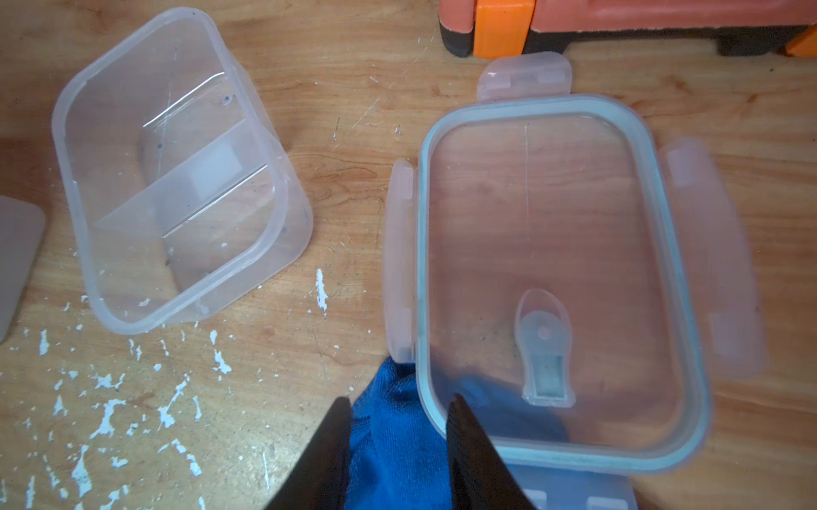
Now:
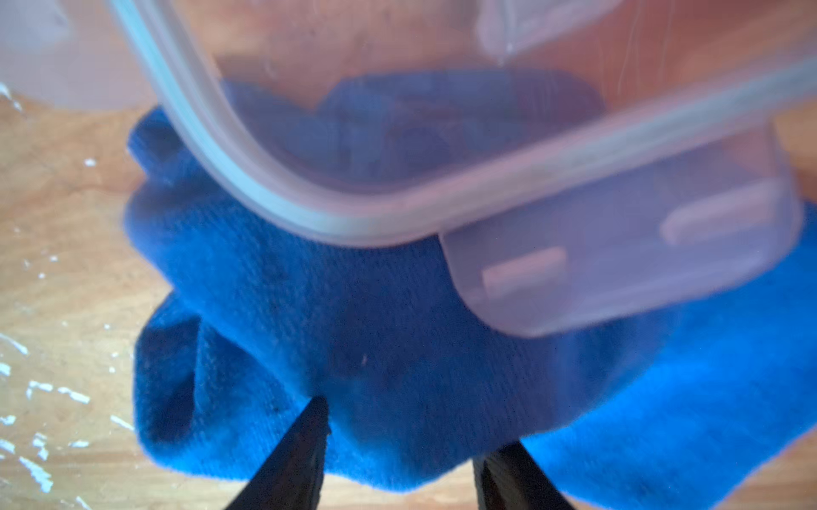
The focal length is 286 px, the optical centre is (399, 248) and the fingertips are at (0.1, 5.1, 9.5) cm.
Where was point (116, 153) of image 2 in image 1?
[351, 349]
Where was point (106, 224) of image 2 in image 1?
[320, 373]
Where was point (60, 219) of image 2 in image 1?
[299, 360]
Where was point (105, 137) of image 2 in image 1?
[352, 341]
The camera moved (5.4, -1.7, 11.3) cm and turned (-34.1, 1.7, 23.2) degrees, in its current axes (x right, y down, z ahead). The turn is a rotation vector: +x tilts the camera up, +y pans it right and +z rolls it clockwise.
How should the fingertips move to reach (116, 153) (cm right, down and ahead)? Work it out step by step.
In image 1: (351, 349)
Lens distortion: small
With the camera's turn undone = (351, 349) rotated by (34.1, -1.7, -23.2) degrees = (352, 190)
Shift in x = 352 - 116 = 236 px
Pixels from centre = 352 - 399 = -47 px
Depth = (focal length · move right - pixels from centre · move ahead) / shift = (286 · 5.4 - (-47) · 11.3) / 236 = (1544.4 - (-531.1)) / 236 = 2075.5 / 236 = 8.8 cm
Right of the camera ≈ -8.7 cm
Down from the camera ≈ -2.7 cm
Offset = (right, down, depth) - fingertips = (-8.7, -2.7, 8.8) - (0.1, 5.1, 9.5) = (-8.8, -7.8, -0.7) cm
Between the fingers? no
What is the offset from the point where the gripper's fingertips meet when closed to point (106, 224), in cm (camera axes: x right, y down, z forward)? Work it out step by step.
In image 1: (320, 373)
Lens distortion: small
With the camera's turn undone = (320, 373) rotated by (34.1, -1.7, -23.2) degrees = (337, 220)
Shift in x = 337 - 106 = 231 px
Pixels from centre = 337 - 399 = -62 px
Depth = (focal length · move right - pixels from centre · move ahead) / shift = (286 · 5.4 - (-62) · 11.3) / 231 = (1544.4 - (-700.6)) / 231 = 2245 / 231 = 9.7 cm
Right of the camera = (x - centre x) · depth / focal length = (106 - 399) · 9.7 / 286 = -9.9 cm
Down from the camera = (y - centre y) · depth / focal length = (224 - 248) · 9.7 / 286 = -0.8 cm
Offset = (right, down, depth) - fingertips = (-9.9, -0.8, 9.7) - (0.1, 5.1, 9.5) = (-10.0, -5.9, 0.2) cm
Between the fingers? no
